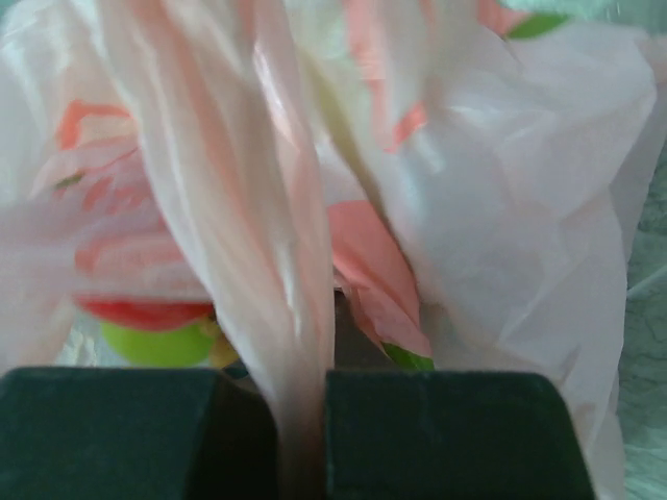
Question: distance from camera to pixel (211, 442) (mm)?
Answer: 34 mm

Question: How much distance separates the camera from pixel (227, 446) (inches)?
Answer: 1.5 in

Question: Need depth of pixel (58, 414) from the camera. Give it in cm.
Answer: 3.2 cm

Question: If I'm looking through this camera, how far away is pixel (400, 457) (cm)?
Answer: 3.0 cm

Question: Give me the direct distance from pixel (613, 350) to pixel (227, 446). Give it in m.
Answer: 0.155 m

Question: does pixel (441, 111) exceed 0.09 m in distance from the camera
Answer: Yep

